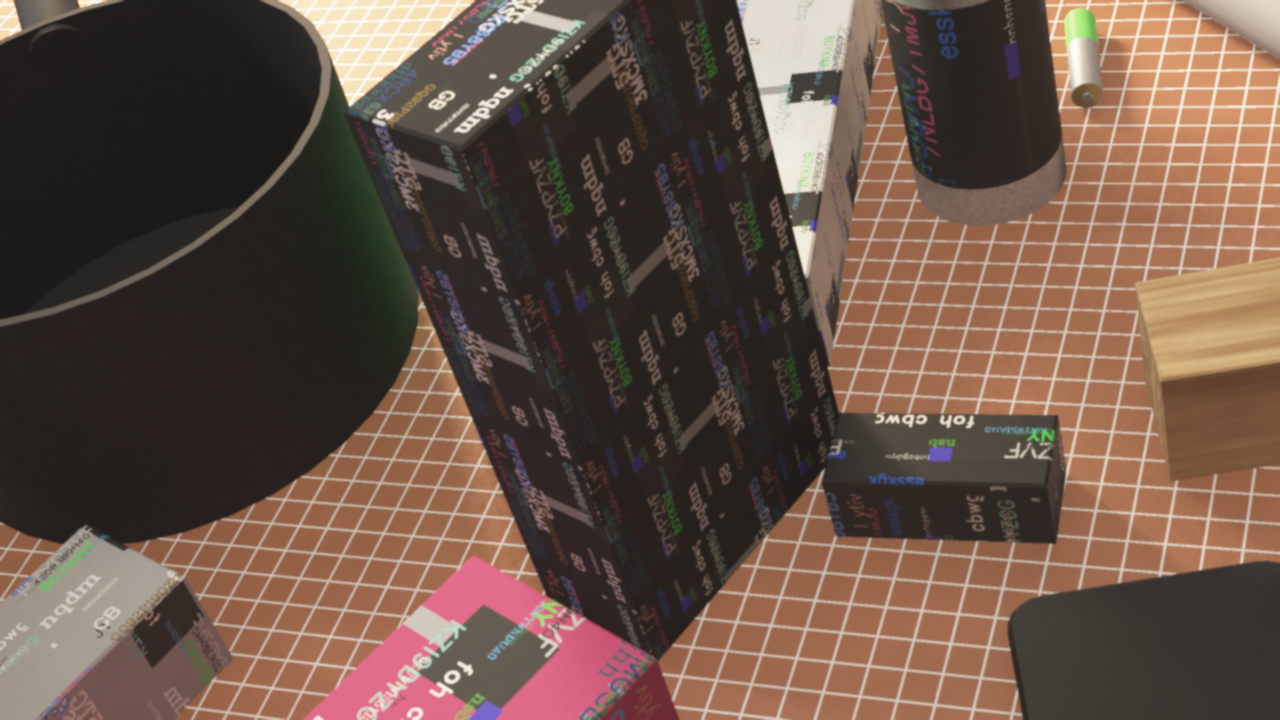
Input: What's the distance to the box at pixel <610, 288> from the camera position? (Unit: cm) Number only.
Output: 47.8
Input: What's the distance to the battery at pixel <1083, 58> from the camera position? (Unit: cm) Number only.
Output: 67.3
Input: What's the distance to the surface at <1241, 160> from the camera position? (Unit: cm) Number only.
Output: 63.3
